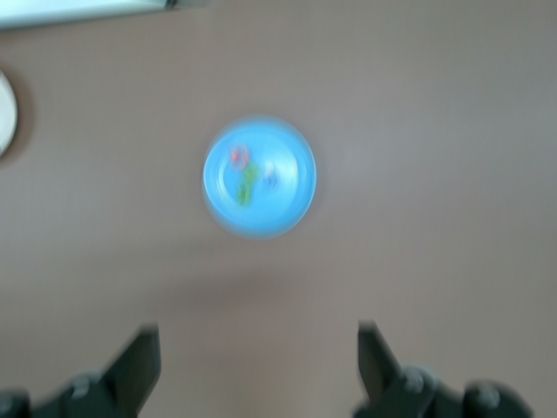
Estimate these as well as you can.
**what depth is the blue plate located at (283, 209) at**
605 mm.

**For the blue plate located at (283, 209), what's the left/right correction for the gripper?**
Right: 20 mm.

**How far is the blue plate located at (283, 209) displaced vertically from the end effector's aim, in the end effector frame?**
Up: 10 mm.

